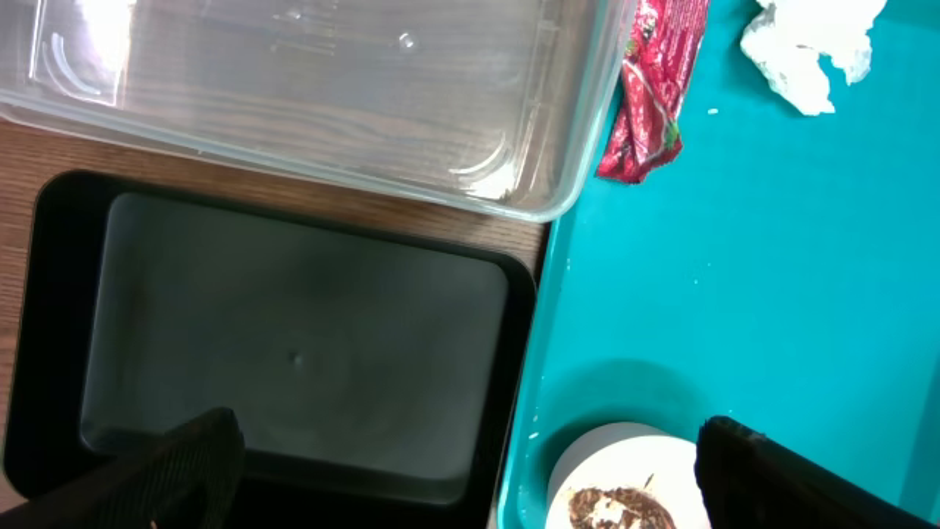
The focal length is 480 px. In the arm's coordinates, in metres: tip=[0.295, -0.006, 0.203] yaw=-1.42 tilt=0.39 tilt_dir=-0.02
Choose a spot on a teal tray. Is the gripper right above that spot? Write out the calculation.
Teal tray: pixel (739, 296)
Where the gripper would land: (446, 293)
Offset right in the image: about 0.193 m
Offset up in the image: about -0.002 m
Image right, in the arm's axes = (cos(yaw), sin(yaw)) = (cos(-1.42), sin(-1.42)) = (0.150, -0.989)
Image up, in the arm's axes = (-sin(yaw), cos(yaw)) = (0.989, 0.150)
Move = offset right * image right + offset up * image up = 0.193 * (0.150, -0.989) + (-0.002) * (0.989, 0.150) = (0.027, -0.191) m
Goal = tip + move = (0.295, -0.006) + (0.027, -0.191) = (0.322, -0.197) m
Distance to move = sqrt(0.027^2 + (-0.191)^2) = 0.193 m
Lined up (within 0.02 m)? 0.193 >= 0.02, so no
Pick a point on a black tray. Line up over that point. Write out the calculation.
Black tray: pixel (325, 325)
Where the gripper would land: (446, 293)
Offset right in the image: about -0.077 m
Offset up in the image: about -0.022 m
Image right, in the arm's axes = (cos(yaw), sin(yaw)) = (cos(-1.42), sin(-1.42)) = (0.150, -0.989)
Image up, in the arm's axes = (-sin(yaw), cos(yaw)) = (0.989, 0.150)
Move = offset right * image right + offset up * image up = -0.077 * (0.150, -0.989) + (-0.022) * (0.989, 0.150) = (-0.033, 0.073) m
Goal = tip + move = (0.295, -0.006) + (-0.033, 0.073) = (0.262, 0.067) m
Distance to move = sqrt((-0.033)^2 + 0.073^2) = 0.080 m
Already lined up (within 0.02 m)? 0.080 >= 0.02, so no
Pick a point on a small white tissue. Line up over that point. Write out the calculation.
Small white tissue: pixel (804, 28)
Where the gripper would land: (446, 293)
Offset right in the image: about 0.202 m
Offset up in the image: about 0.156 m
Image right, in the arm's axes = (cos(yaw), sin(yaw)) = (cos(-1.42), sin(-1.42)) = (0.150, -0.989)
Image up, in the arm's axes = (-sin(yaw), cos(yaw)) = (0.989, 0.150)
Move = offset right * image right + offset up * image up = 0.202 * (0.150, -0.989) + 0.156 * (0.989, 0.150) = (0.185, -0.176) m
Goal = tip + move = (0.295, -0.006) + (0.185, -0.176) = (0.480, -0.182) m
Distance to move = sqrt(0.185^2 + (-0.176)^2) = 0.255 m
Already lined up (within 0.02 m)? 0.255 >= 0.02, so no
